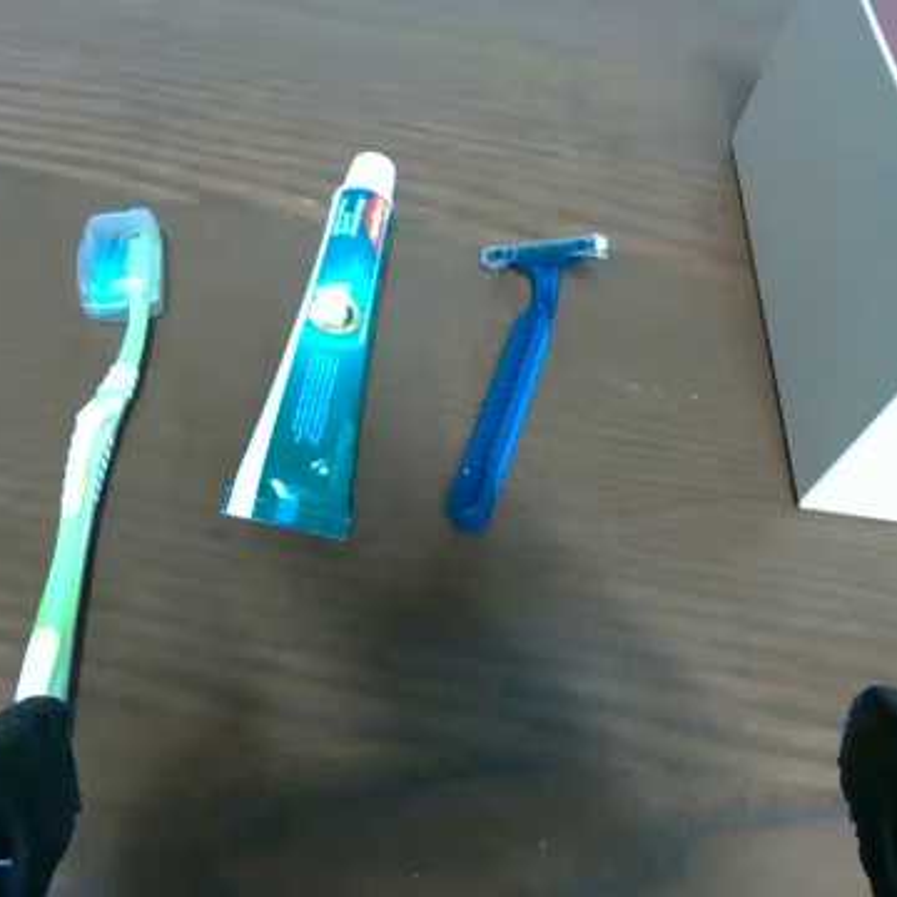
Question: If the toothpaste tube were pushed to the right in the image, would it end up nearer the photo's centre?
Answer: yes

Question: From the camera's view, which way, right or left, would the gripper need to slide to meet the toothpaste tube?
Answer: left

